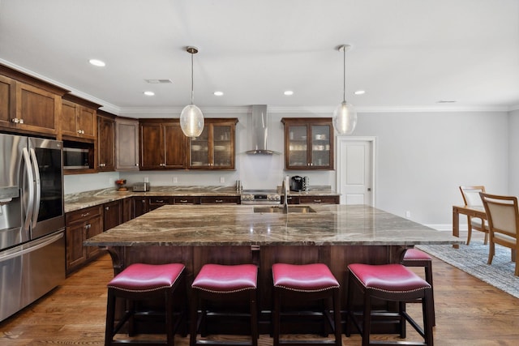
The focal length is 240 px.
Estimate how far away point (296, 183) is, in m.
4.70
